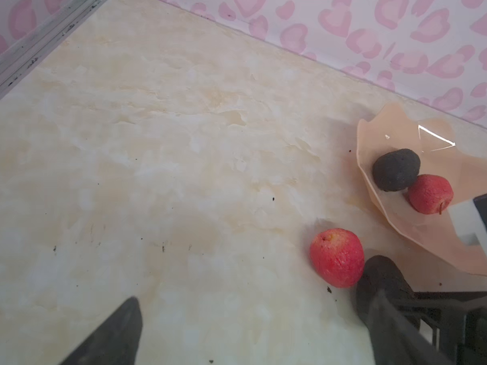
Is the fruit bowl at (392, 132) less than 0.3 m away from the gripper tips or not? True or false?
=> False
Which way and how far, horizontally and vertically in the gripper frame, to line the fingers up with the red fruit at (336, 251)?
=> Right: 0.087 m, down: 0.113 m
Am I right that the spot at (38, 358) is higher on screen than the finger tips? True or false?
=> False
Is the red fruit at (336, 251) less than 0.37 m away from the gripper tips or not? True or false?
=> True
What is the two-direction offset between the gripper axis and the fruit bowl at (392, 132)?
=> Right: 0.238 m, down: 0.077 m
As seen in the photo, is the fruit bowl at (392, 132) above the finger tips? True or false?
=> True
